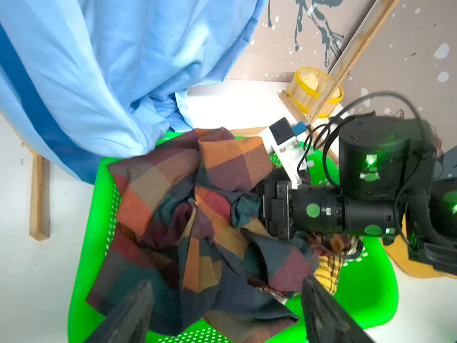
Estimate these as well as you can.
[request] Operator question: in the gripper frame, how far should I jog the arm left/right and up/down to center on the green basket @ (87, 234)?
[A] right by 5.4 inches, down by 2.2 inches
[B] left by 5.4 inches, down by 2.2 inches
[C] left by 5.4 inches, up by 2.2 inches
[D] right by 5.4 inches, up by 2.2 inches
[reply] B
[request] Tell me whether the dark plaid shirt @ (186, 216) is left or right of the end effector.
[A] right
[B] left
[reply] B
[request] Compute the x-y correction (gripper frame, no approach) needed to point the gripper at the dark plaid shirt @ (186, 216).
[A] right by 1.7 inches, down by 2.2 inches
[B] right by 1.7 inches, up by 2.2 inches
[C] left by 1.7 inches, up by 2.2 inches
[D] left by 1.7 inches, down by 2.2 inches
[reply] D
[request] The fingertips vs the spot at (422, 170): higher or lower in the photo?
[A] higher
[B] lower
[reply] B
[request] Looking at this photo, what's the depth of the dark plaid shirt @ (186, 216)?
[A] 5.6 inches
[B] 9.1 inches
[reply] B
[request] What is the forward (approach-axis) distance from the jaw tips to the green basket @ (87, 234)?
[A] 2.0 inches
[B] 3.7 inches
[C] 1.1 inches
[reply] B
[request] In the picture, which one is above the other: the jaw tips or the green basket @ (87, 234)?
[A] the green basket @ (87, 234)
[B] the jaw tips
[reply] A
